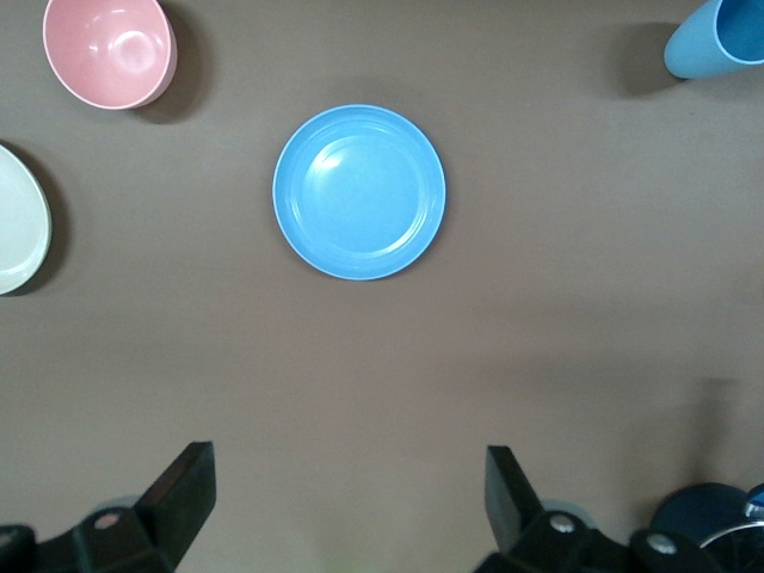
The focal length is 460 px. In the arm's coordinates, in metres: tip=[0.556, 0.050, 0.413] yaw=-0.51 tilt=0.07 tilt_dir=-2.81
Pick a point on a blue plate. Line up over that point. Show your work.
Blue plate: pixel (359, 182)
Spot straight below the gripper: (389, 279)
Error right in the image ≈ -0.034 m
Error up in the image ≈ 0.118 m
Image right, in the arm's axes = (cos(yaw), sin(yaw)) = (cos(-0.51), sin(-0.51)) = (0.873, -0.488)
Image up, in the arm's axes = (-sin(yaw), cos(yaw)) = (0.488, 0.873)
Move = error right * image right + error up * image up = -0.034 * (0.873, -0.488) + 0.118 * (0.488, 0.873) = (0.028, 0.120) m
New position = tip + move = (0.556, 0.050) + (0.028, 0.120) = (0.584, 0.170) m
Length of the move = sqrt(0.028^2 + 0.120^2) = 0.123 m
Lined up to begin with (within 0.02 m)? 0.123 >= 0.02, so no
